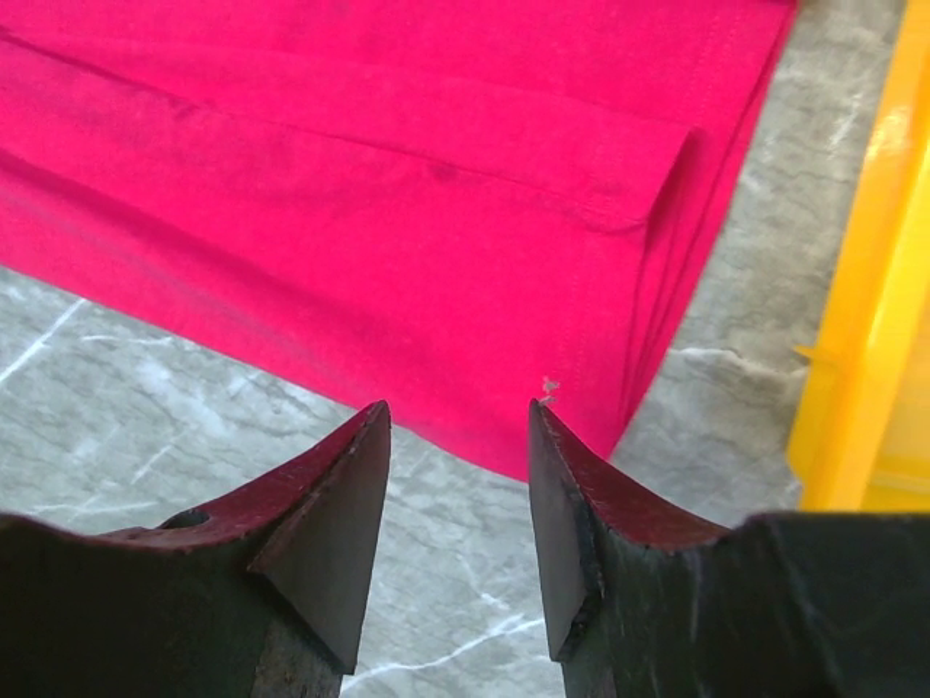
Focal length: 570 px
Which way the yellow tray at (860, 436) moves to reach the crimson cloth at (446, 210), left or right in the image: left.
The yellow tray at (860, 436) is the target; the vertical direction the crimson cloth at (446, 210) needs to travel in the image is down.
